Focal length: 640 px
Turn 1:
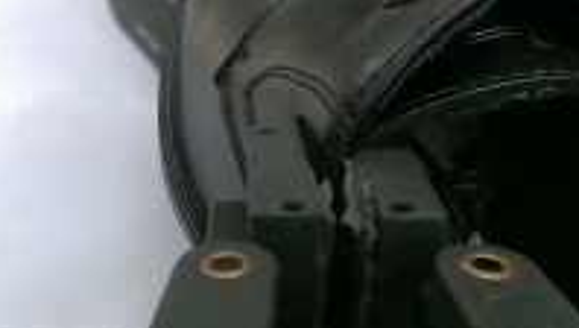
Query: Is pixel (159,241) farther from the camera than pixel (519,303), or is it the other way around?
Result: Pixel (159,241).
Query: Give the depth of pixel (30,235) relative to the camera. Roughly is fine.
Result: Pixel (30,235) sits about 0.29 m away.
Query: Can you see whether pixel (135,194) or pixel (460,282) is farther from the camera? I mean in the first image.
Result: I'd go with pixel (135,194).
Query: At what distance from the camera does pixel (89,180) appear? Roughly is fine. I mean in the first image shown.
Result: Estimated at 0.31 m.
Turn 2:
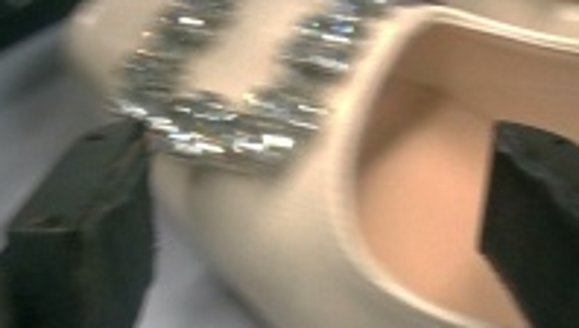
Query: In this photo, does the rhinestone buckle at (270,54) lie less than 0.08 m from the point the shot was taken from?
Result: No
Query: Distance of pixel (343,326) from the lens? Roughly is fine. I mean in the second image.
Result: Roughly 0.11 m.
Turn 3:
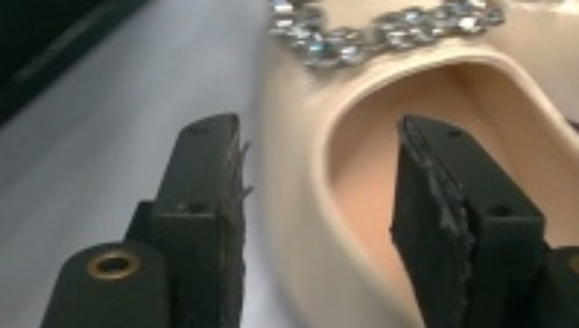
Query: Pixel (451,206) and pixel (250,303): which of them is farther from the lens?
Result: Pixel (250,303) is the more distant one.
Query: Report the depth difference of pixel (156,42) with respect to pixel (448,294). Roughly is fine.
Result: Something like 0.12 m.
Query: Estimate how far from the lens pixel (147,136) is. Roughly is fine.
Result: It's about 0.19 m away.
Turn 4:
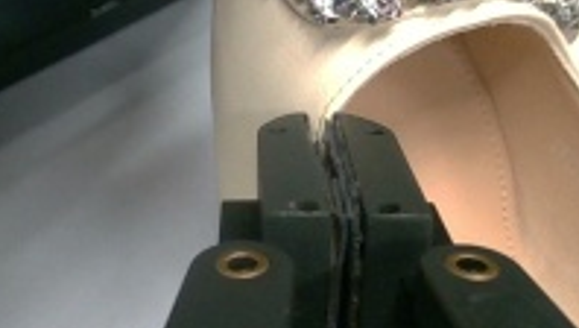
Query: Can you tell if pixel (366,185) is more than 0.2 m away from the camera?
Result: No
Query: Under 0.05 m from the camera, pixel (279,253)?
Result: No
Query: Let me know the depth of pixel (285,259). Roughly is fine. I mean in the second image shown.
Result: Roughly 0.12 m from the viewpoint.
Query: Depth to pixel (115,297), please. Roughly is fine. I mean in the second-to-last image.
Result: That's 0.07 m.
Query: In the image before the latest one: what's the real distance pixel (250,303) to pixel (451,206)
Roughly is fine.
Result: I get 0.10 m.
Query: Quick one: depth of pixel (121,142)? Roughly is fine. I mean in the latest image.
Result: Looks like 0.19 m.
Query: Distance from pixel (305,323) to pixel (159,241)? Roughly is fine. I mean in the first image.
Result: 0.21 m or so.
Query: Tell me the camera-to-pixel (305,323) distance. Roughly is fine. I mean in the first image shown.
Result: Roughly 0.09 m.
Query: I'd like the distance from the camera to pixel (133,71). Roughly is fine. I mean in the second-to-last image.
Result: It's roughly 0.20 m from the lens.
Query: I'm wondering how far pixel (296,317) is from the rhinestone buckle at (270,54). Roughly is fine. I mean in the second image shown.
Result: 0.05 m or so.
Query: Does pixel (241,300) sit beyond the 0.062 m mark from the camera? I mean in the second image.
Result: Yes
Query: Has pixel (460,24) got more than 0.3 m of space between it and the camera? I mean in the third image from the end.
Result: No
